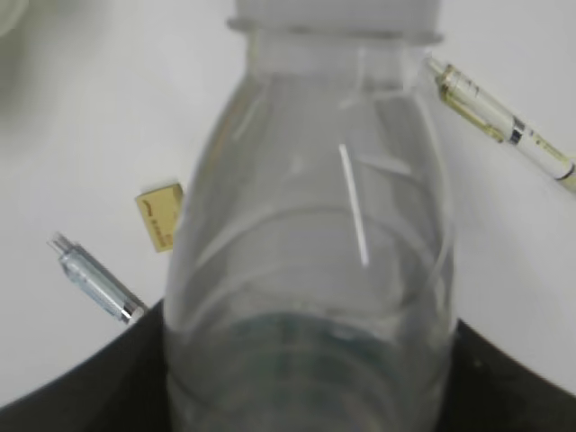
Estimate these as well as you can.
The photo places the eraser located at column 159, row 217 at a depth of 23.8 centimetres.
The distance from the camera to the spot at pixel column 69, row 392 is 7.1 centimetres.
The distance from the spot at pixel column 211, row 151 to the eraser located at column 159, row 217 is 4.5 centimetres.
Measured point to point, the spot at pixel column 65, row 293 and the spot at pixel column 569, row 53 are 30.5 centimetres apart.
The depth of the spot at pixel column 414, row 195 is 25.2 centimetres.
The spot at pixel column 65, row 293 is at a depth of 25.9 centimetres.
